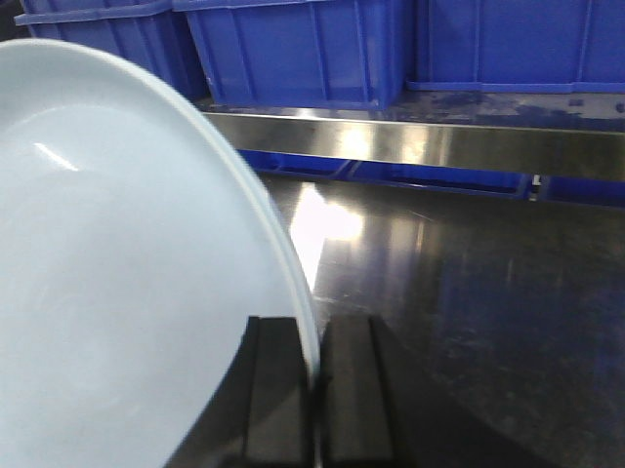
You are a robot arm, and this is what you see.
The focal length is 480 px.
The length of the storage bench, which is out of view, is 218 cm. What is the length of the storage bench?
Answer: 218 cm
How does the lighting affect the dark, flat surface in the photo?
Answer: The light produces a bright, glaring reflection on the surface.
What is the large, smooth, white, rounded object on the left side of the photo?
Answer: A white plate or dish
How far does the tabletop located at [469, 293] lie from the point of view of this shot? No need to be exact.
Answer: 479 millimeters.
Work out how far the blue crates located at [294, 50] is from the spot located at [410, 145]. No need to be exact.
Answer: 224 millimeters.
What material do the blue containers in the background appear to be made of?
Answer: Plastic
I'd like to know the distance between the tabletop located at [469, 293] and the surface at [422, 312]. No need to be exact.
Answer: 53 millimeters.
